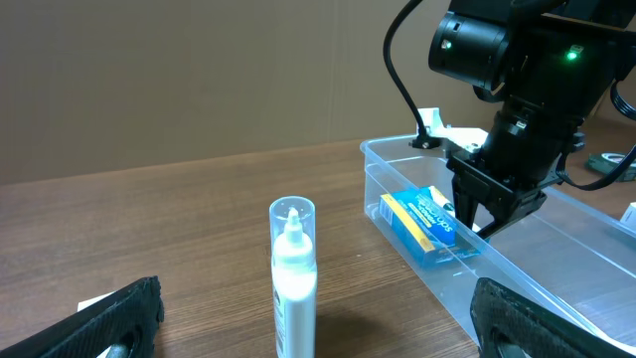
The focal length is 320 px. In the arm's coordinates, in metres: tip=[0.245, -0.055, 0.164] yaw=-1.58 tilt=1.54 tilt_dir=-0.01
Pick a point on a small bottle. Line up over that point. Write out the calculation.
Small bottle: pixel (288, 237)
Going straight down, the gripper lands: below the image
Gap right in the image ≈ -0.017 m
Gap up in the image ≈ 0.085 m
Image right, in the arm's axes = (cos(yaw), sin(yaw)) = (cos(-1.58), sin(-1.58)) = (-0.009, -1.000)
Image up, in the arm's axes = (-sin(yaw), cos(yaw)) = (1.000, -0.009)
Move = gap right × image right + gap up × image up = -0.017 × (-0.009, -1.000) + 0.085 × (1.000, -0.009) = (0.085, 0.016) m
Goal = tip + move = (0.245, -0.055) + (0.085, 0.016) = (0.330, -0.039) m
Distance to move = √(0.085² + 0.016²) = 0.086 m
Lined up already (within 0.02 m)? 0.086 ≥ 0.02, so no
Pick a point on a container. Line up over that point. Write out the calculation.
Container: pixel (561, 257)
Going straight down, the gripper lands: below the image
Gap right in the image ≈ 0.276 m
Gap up in the image ≈ 0.211 m
Image right, in the arm's axes = (cos(yaw), sin(yaw)) = (cos(-1.58), sin(-1.58)) = (-0.009, -1.000)
Image up, in the arm's axes = (-sin(yaw), cos(yaw)) = (1.000, -0.009)
Move = gap right × image right + gap up × image up = 0.276 × (-0.009, -1.000) + 0.211 × (1.000, -0.009) = (0.209, -0.278) m
Goal = tip + move = (0.245, -0.055) + (0.209, -0.278) = (0.454, -0.333) m
Distance to move = √(0.209² + (-0.278)²) = 0.348 m
Lined up already (within 0.02 m)? 0.348 ≥ 0.02, so no
